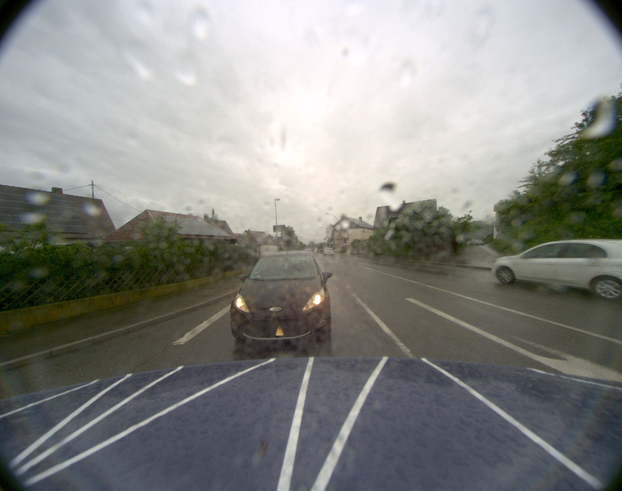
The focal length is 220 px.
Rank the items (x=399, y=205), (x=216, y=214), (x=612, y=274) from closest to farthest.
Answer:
1. (x=612, y=274)
2. (x=399, y=205)
3. (x=216, y=214)

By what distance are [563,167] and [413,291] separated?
1339 centimetres

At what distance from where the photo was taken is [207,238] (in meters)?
17.8

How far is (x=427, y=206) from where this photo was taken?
802 inches

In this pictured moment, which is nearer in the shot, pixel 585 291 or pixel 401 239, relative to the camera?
pixel 585 291

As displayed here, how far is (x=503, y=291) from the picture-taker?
7.18 meters

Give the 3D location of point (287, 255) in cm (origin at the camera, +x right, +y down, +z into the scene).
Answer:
(-431, 130, 3865)

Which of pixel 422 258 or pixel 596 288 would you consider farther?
pixel 422 258

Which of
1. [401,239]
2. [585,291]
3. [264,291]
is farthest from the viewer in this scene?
[401,239]

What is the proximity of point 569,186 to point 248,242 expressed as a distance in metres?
34.9

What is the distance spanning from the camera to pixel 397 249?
79.2ft

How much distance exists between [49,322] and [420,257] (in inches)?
902

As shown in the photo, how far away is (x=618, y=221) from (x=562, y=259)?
7.83m

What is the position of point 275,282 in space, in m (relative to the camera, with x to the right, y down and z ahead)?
(-0.90, 0.84, 5.39)

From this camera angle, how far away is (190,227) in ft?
59.5

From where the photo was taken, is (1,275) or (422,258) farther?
(422,258)

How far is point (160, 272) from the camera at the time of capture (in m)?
7.39

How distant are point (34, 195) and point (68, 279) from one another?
26.0 metres

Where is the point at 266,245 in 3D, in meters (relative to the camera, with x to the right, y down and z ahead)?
(-7.78, -0.41, 36.96)

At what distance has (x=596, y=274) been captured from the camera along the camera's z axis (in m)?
5.48

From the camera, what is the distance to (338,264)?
1957cm

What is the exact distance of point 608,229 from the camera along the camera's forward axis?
10.7 metres

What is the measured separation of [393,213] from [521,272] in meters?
33.3
